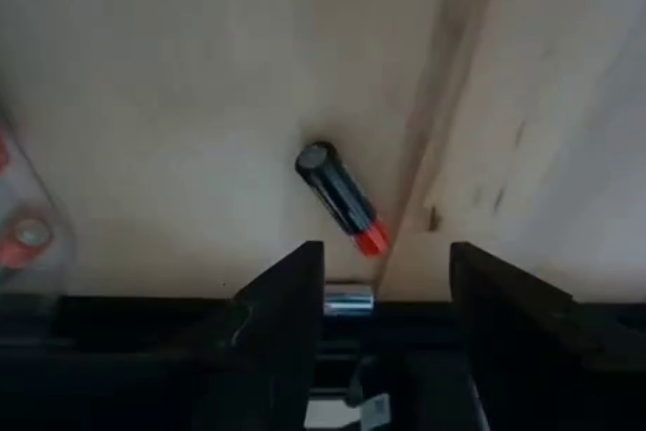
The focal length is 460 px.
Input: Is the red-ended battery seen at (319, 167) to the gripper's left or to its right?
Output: left
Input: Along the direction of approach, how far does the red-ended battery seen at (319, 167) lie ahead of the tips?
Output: about 1.4 in
